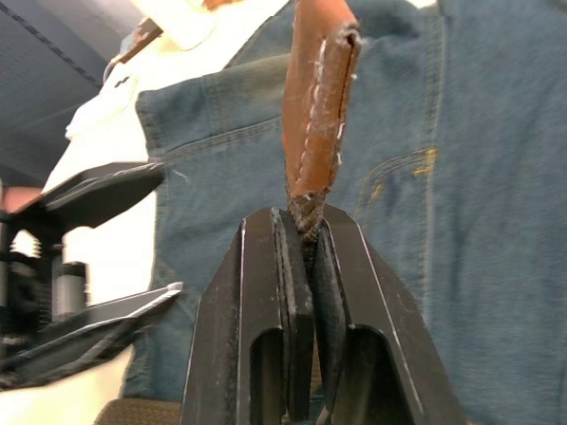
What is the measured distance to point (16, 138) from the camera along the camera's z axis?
91.0cm

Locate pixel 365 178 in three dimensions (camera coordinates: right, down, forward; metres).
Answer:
(0.056, -0.023, 0.258)

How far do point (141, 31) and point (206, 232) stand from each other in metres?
0.428

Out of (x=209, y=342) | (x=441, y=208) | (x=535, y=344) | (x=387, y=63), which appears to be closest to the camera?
(x=209, y=342)

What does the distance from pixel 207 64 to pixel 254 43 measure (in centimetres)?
13.1

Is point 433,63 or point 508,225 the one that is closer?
point 508,225

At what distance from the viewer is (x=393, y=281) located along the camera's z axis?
6.8 cm

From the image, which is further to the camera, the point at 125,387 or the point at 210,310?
the point at 125,387

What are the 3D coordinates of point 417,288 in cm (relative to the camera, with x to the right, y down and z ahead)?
(7.1, 4.0, 19.9)

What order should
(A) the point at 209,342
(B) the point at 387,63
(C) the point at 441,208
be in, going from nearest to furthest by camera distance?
(A) the point at 209,342 < (C) the point at 441,208 < (B) the point at 387,63

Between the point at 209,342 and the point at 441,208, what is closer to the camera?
the point at 209,342

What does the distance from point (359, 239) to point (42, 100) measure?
977 millimetres

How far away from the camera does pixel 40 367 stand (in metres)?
0.141

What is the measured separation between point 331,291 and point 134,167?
0.150 m

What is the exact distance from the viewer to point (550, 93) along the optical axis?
0.208 m

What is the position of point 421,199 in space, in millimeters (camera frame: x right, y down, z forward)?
(82, -8, 223)

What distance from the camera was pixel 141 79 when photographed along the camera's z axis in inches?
21.85

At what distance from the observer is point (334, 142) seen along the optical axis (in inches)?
2.47

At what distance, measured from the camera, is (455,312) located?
18.1cm

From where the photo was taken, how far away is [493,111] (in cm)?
22.3

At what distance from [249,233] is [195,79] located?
0.322 m

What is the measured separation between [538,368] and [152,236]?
1.011ft

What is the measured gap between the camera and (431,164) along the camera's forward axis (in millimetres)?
230
